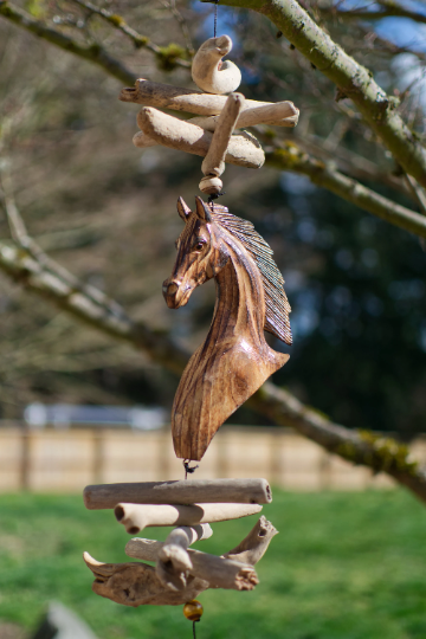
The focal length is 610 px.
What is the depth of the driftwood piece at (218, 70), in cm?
214.1
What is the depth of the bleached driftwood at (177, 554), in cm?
176.8
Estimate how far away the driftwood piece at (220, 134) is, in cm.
203.3
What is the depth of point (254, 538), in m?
2.088
